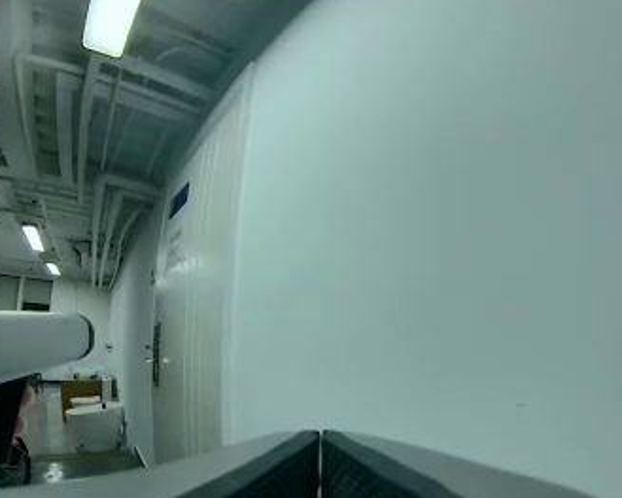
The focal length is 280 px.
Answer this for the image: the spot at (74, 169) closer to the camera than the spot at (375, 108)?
No.
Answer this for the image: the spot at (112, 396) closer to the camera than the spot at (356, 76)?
No.
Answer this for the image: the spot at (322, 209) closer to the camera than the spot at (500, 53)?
No.
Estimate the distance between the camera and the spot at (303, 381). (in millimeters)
431 mm.
